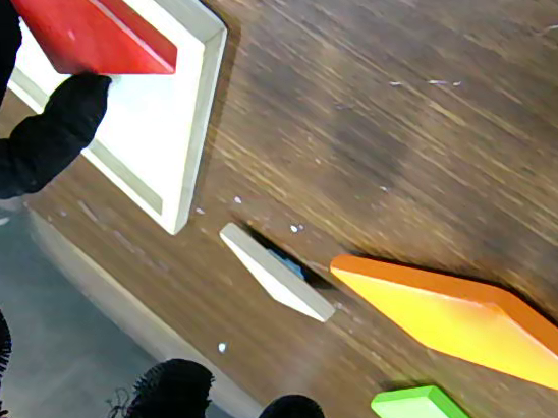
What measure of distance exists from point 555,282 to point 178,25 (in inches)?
5.36

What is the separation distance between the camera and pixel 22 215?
62.5cm

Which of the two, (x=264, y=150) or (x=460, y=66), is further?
(x=264, y=150)

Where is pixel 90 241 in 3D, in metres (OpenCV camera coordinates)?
(-0.183, 0.031, 0.520)

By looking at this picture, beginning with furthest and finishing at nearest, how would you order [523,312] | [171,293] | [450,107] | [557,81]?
[171,293] → [523,312] → [450,107] → [557,81]

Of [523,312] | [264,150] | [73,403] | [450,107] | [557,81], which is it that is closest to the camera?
[557,81]

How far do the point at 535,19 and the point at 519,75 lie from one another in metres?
0.013

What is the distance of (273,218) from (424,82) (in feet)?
0.357

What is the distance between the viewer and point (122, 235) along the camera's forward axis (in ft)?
1.407

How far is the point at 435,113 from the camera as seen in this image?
155mm

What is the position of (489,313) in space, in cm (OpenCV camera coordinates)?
(6.4, 3.3, 17.7)

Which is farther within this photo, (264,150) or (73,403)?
(73,403)

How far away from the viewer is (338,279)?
0.244 meters

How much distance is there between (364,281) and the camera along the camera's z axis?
0.695 ft

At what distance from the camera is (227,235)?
27.0cm

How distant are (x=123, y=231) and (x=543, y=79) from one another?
0.336m

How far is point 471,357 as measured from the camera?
199 millimetres

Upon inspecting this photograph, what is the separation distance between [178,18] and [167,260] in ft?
0.768

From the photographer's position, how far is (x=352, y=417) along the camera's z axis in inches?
13.86

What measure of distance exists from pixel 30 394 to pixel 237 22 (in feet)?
1.584

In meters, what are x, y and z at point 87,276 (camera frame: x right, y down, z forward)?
(-0.212, 0.074, 0.591)

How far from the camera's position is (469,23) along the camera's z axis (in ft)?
0.438
